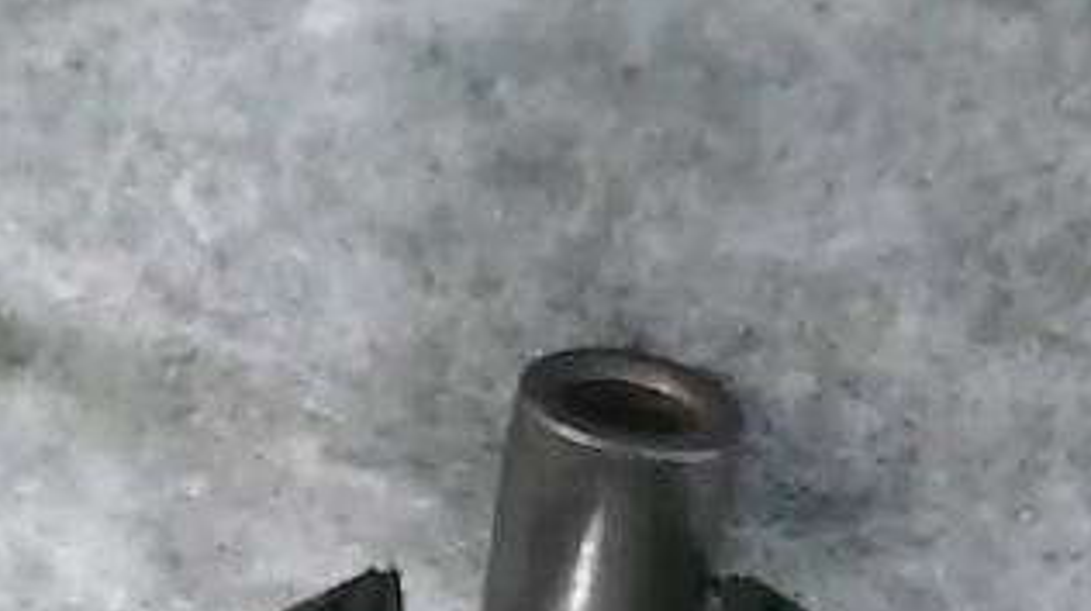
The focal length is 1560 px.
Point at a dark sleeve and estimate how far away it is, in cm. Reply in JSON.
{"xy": [599, 564], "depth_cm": 11.6}
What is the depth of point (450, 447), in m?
0.135
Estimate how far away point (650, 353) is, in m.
0.130
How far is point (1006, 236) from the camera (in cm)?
12.5
